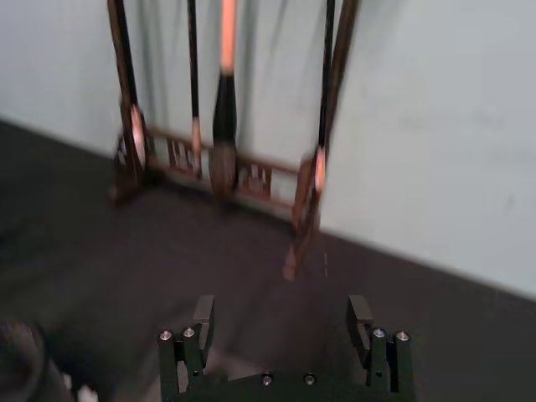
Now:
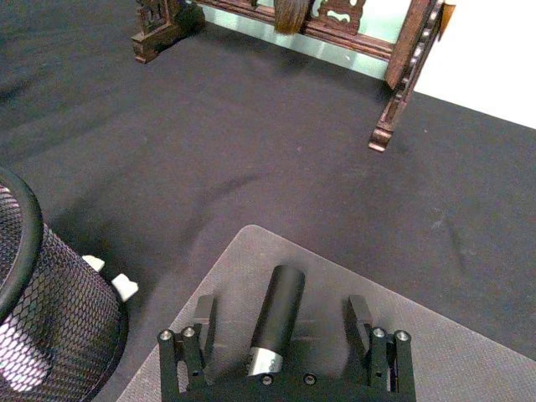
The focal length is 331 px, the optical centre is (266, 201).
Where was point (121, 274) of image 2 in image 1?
[85, 384]
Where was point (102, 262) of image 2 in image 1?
[70, 376]
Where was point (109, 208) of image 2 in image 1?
[80, 332]
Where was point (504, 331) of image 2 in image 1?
out of view
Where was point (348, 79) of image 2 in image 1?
[271, 222]
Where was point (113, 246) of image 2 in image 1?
[81, 363]
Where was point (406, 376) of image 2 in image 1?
on the gripper
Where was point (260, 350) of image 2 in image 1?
out of view
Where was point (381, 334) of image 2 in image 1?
on the gripper
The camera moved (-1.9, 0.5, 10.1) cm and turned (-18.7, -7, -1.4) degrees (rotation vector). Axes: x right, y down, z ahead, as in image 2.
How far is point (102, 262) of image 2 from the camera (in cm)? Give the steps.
Same point in image 1: (70, 376)
Lens distortion: small
Without the rotation = (70, 376) rotated by (18.7, 7, 1.4) degrees = (135, 245)
Parallax in x = 135 - 102 = 33 px
Pixels from centre = 135 - 266 = -131 px
Depth = (focal length · move right - pixels from centre · move ahead) / parallax = (331 · (-1.9) - (-131) · 10.1) / 33 = (-628.9 - (-1323.1)) / 33 = 694.2 / 33 = 21.0 cm
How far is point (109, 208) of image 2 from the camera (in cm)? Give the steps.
Same point in image 1: (80, 332)
Lens distortion: small
Without the rotation = (80, 332) rotated by (18.7, 7, 1.4) degrees = (139, 210)
Parallax in x = 139 - 109 = 30 px
Pixels from centre = 139 - 266 = -127 px
Depth = (focal length · move right - pixels from centre · move ahead) / parallax = (331 · (-1.9) - (-127) · 10.1) / 30 = (-628.9 - (-1282.7)) / 30 = 653.8 / 30 = 21.8 cm
